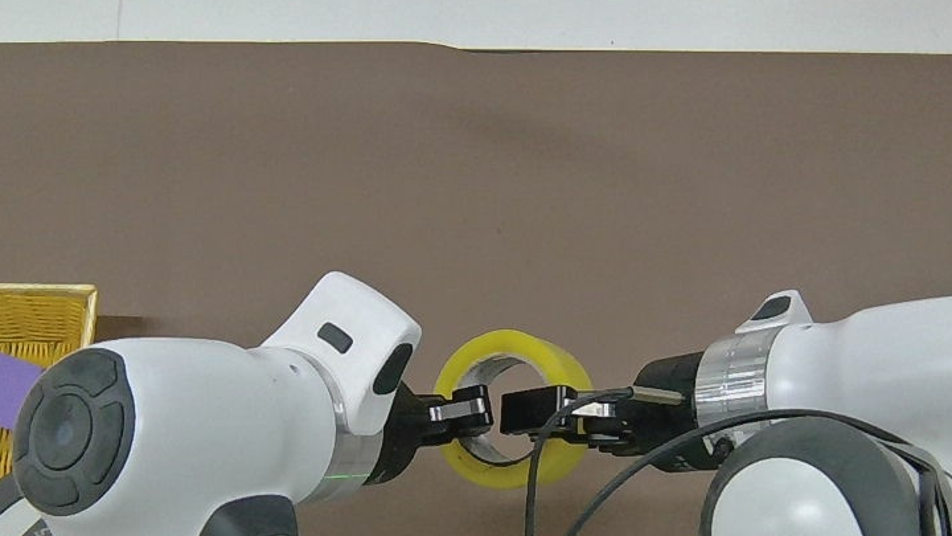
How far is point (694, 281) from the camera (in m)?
0.897
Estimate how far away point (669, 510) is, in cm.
86.4
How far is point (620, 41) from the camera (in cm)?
93.7
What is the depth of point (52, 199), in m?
0.899
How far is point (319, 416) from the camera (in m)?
0.468
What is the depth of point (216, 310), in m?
0.890
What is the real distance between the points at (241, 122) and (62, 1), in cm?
23.0
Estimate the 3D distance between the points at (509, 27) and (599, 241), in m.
0.248
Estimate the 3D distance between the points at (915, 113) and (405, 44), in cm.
52.7
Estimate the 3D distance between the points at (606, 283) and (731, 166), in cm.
18.0
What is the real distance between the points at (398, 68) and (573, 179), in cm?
21.1
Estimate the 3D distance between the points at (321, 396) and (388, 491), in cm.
40.3
